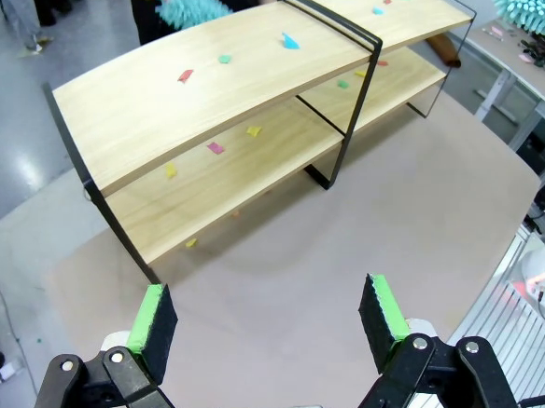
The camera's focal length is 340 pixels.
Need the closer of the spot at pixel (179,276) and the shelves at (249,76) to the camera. the shelves at (249,76)
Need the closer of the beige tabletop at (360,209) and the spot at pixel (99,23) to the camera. the beige tabletop at (360,209)
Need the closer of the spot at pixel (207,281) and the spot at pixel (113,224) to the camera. the spot at pixel (113,224)
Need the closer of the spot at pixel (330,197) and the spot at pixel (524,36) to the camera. the spot at pixel (330,197)
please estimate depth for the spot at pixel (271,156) roughly 55.2 cm
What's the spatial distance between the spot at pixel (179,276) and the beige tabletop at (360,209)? roughly 39.3 cm
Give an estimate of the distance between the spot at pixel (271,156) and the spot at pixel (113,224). roughly 29.4 cm
